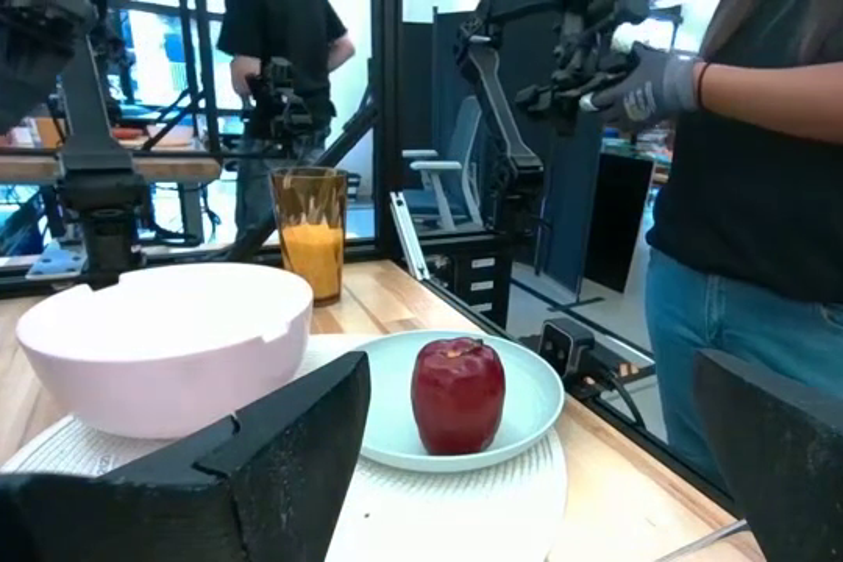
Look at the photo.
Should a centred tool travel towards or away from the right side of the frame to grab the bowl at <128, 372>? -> away from
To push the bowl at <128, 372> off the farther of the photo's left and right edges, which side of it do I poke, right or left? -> left
